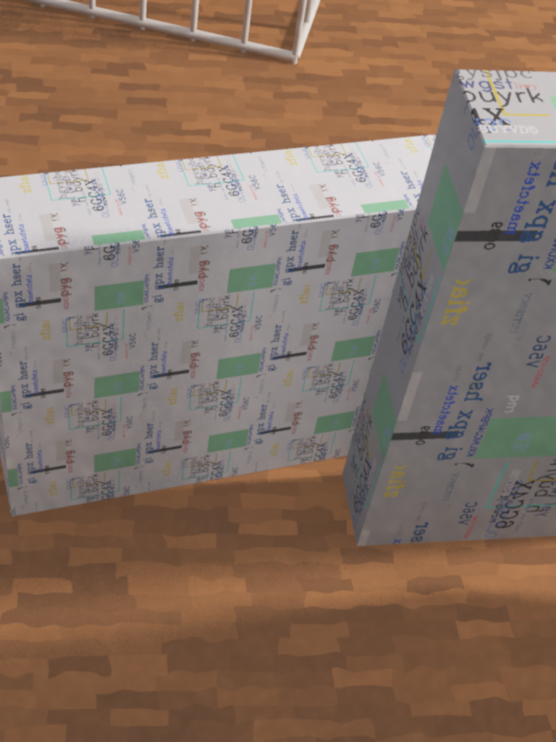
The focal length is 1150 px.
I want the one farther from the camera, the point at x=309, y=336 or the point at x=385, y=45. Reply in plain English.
The point at x=385, y=45 lies farther out.
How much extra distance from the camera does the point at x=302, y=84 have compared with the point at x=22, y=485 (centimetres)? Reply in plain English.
My estimate is 33.2 centimeters.
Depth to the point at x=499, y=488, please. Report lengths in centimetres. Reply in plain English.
Approximately 64.3 centimeters.
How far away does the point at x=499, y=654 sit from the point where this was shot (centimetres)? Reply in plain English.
Roughly 63.6 centimeters from the viewpoint.
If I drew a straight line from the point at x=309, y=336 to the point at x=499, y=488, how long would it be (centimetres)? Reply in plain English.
I get 14.0 centimeters.
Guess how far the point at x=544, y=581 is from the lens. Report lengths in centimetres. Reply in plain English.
Its depth is about 67.1 centimeters.
